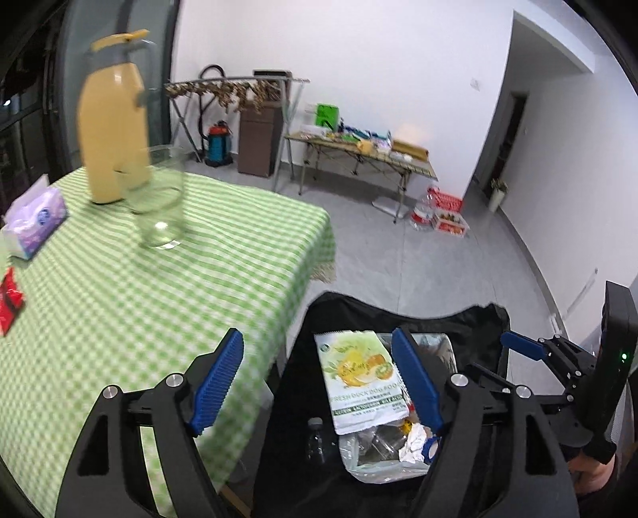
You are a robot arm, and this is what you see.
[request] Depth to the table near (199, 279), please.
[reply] 22.6 cm
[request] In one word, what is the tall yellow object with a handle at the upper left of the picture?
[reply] Pitcher
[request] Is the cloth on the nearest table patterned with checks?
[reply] Yes, the cloth has a checkered pattern.
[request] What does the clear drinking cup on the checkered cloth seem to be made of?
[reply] Glass or clear plastic
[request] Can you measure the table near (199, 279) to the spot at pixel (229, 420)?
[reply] 13.8 cm
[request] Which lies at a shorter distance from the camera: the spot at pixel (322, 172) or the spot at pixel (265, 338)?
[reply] the spot at pixel (265, 338)
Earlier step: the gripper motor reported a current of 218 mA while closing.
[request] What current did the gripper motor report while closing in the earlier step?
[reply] The gripper motor reported a current of 218 mA.
